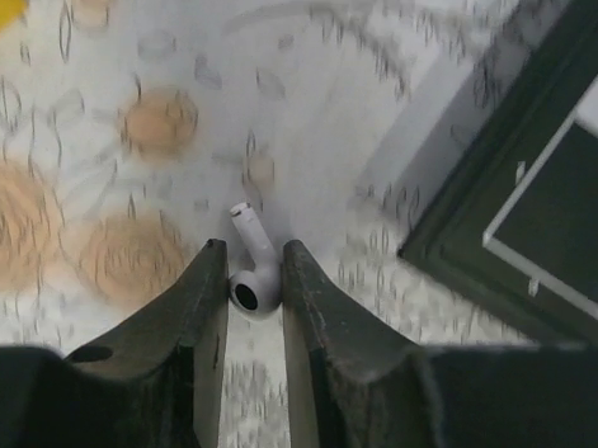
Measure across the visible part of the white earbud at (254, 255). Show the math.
Actual size ≈ 2.8 cm
Opposite edges: (254, 211), (254, 315)
Apparent size = 315 − 211 = 104 px
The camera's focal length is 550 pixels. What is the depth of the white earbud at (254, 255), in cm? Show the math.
Distance from the camera = focal length × actual size ÷ apparent size = 550 × 2.8 ÷ 104 = 14.8 cm
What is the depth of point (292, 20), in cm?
14.2
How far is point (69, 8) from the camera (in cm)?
14.0
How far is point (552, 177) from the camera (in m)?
0.130
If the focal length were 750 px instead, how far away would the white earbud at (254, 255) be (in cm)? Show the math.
Distance from the camera = focal length × actual size ÷ apparent size = 750 × 2.8 ÷ 104 = 20.2 cm
